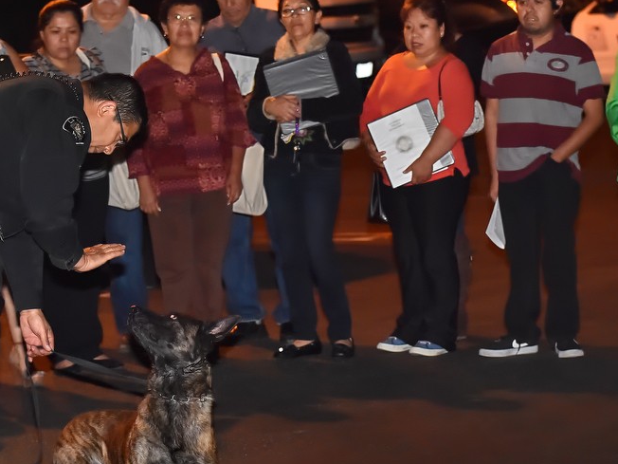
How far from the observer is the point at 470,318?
865cm

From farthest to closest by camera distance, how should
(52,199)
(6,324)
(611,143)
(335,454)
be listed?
1. (611,143)
2. (6,324)
3. (335,454)
4. (52,199)

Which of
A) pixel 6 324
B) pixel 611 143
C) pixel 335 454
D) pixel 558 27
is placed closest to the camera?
pixel 335 454

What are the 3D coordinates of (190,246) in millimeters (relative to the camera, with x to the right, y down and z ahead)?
(-653, 79, 7649)

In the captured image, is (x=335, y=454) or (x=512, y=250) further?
(x=512, y=250)

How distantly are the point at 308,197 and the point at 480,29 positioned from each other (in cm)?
1036

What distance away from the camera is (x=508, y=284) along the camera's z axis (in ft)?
31.1

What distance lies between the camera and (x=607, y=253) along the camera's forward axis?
1022cm

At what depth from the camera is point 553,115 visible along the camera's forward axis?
7507 millimetres

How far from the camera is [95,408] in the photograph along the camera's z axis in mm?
7071

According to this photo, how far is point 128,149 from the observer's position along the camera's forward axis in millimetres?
7553

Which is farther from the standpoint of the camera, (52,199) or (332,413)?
(332,413)

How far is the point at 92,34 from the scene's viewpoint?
8.03m

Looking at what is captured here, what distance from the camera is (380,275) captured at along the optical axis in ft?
32.4

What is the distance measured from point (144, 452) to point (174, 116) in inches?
104

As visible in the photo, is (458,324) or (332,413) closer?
(332,413)

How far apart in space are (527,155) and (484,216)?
12.6 ft

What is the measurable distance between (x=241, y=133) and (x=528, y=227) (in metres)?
1.67

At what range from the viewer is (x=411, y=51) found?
7631 mm

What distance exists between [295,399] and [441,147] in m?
1.57

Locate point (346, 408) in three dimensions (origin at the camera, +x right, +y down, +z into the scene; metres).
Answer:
(0.19, 0.88, 6.92)

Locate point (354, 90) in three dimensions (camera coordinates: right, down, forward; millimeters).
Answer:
(254, -784, 7720)

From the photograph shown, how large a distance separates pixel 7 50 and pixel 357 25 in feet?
31.2
